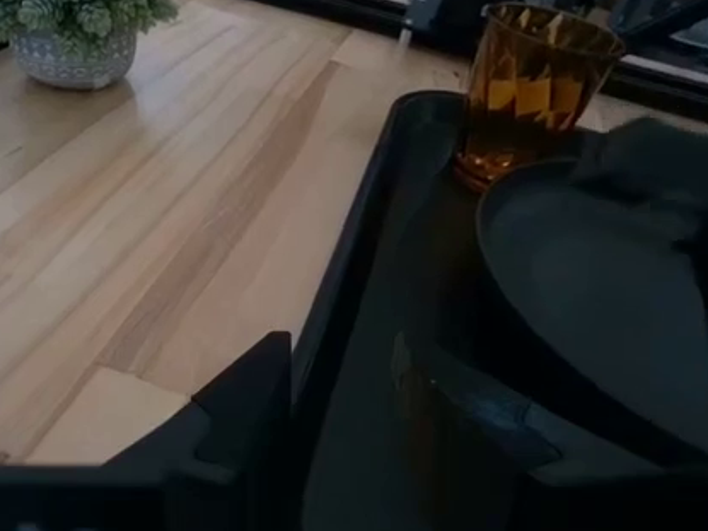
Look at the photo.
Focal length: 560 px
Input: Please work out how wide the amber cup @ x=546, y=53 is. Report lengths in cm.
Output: It measures about 7.4 cm.
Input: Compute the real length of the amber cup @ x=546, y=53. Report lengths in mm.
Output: It measures roughly 107 mm.
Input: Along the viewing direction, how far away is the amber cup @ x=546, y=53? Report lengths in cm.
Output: About 33.2 cm.
